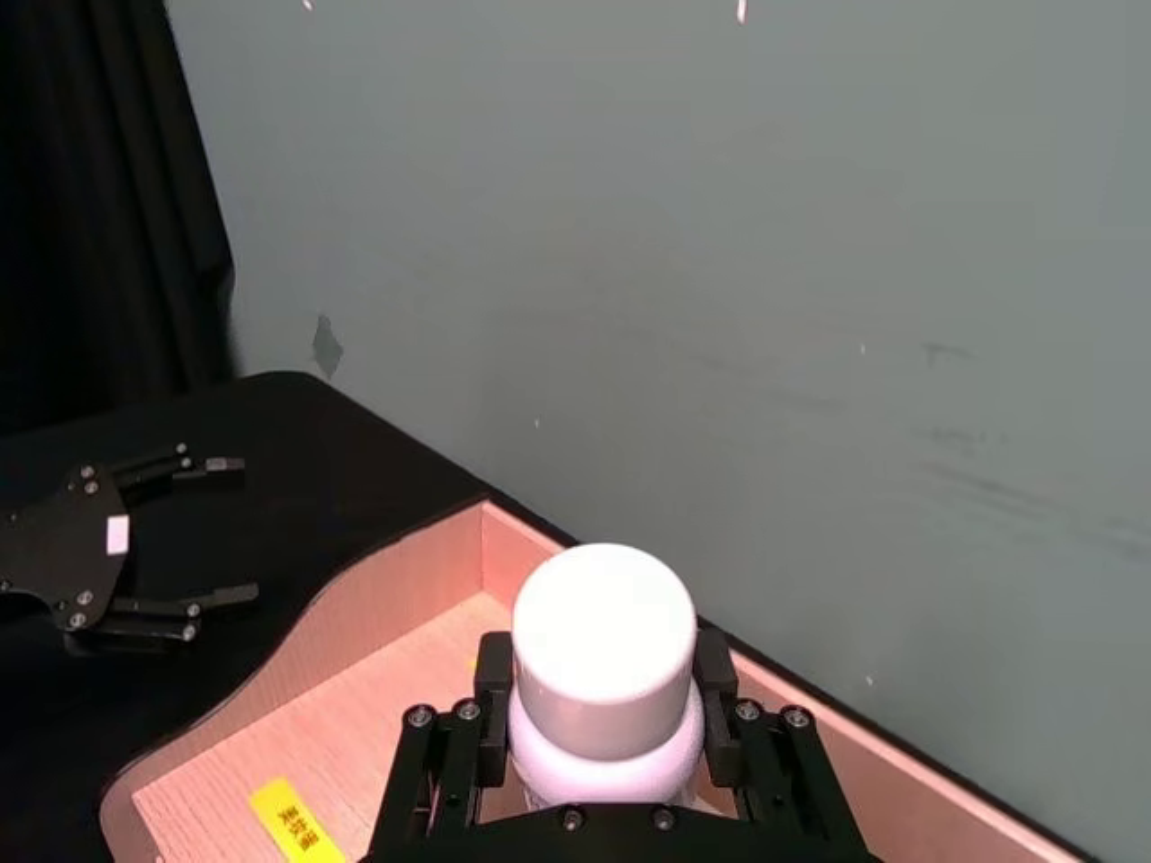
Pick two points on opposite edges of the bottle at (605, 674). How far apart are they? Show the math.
Actual size ~ 3.1 cm
Opposite edges: (517, 677), (691, 672)
Apparent size = sqrt((691 - 517)**2 + (677 - 672)**2) = 174 px
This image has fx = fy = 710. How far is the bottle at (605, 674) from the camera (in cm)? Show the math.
Depth = focal length * actual size / apparent size = 710 * 3.1 / 174 = 12.6 cm
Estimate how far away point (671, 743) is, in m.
0.132
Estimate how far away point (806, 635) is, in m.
0.442
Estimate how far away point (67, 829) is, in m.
0.334
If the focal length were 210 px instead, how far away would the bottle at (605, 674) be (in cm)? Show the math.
Depth = focal length * actual size / apparent size = 210 * 3.1 / 174 = 3.7 cm
